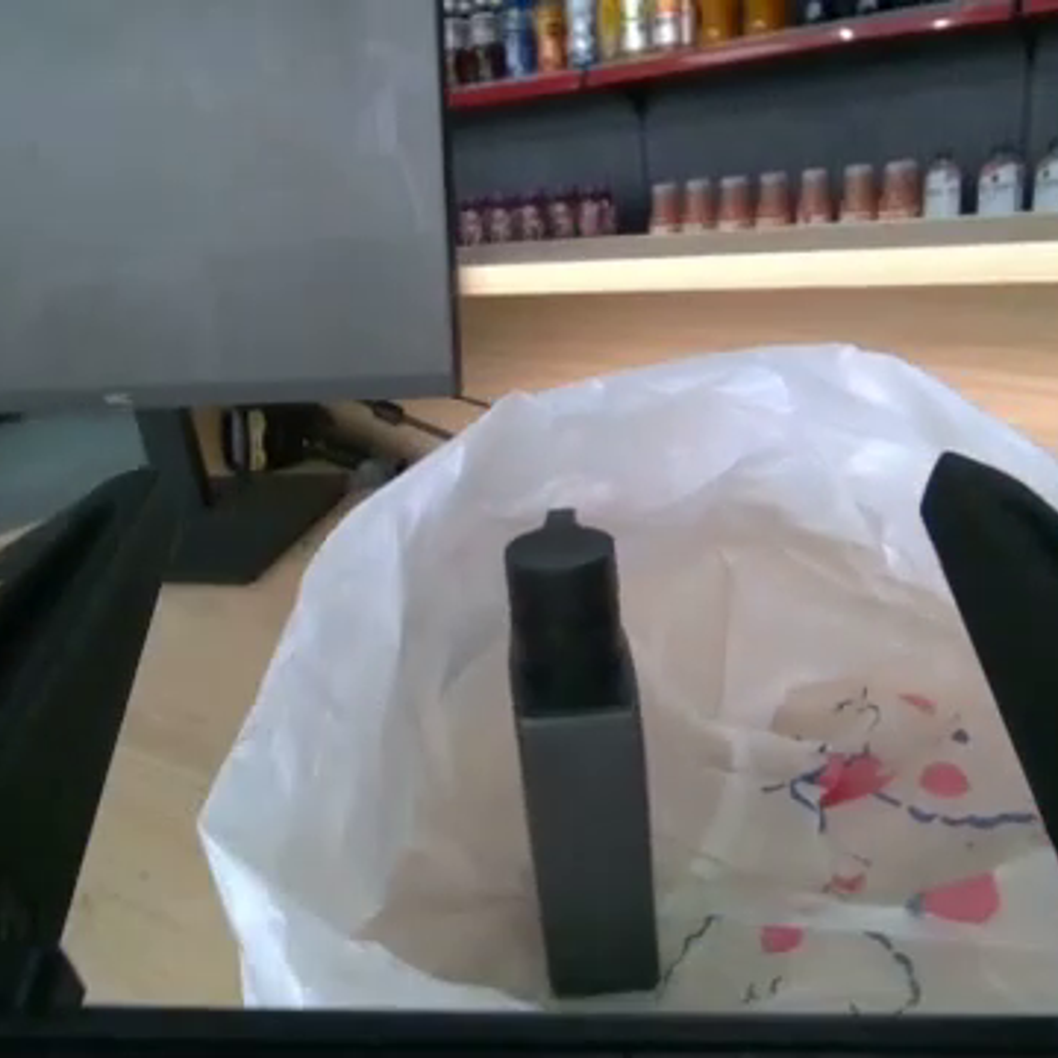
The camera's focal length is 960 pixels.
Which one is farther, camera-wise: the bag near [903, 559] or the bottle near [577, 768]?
bag
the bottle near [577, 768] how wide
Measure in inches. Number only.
1.3
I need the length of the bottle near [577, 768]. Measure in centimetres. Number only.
14.6
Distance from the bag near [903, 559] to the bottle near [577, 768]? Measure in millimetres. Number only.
158
